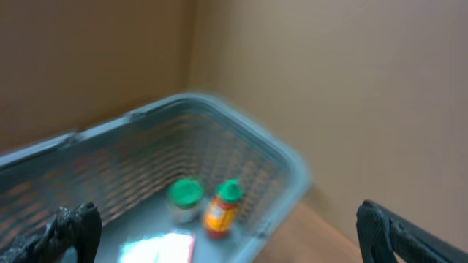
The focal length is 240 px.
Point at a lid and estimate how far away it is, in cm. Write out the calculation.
Position in the image: (186, 189)
Endpoints: (174, 204), (197, 180)
Apparent span = sqrt((197 - 174)**2 + (204 - 180)**2) = 33 px
True span ~ 7.0 cm
Distance from the camera = focal length * true span / apparent span = 240 * 7.0 / 33 = 50.9 cm
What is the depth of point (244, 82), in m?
0.671
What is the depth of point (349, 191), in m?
0.589
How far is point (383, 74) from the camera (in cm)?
44.7
